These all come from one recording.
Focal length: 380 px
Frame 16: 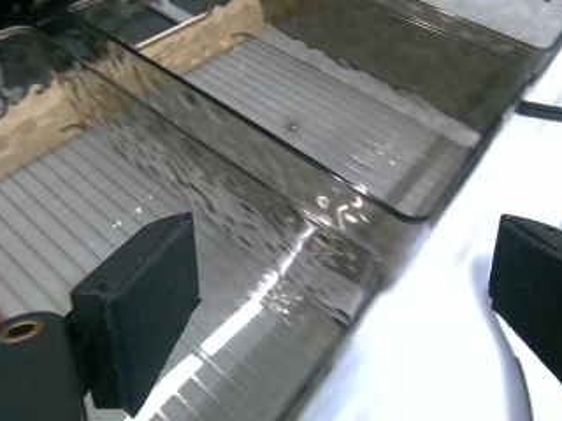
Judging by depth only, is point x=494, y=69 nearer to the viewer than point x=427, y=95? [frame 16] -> Yes
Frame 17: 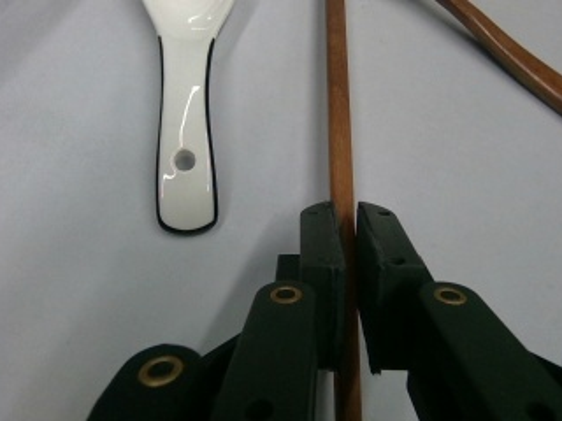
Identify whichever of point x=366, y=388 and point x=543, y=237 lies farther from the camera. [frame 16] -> Point x=366, y=388
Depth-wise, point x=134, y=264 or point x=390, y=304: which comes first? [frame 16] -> Point x=134, y=264
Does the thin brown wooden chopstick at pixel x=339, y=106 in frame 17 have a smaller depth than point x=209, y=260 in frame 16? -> Yes
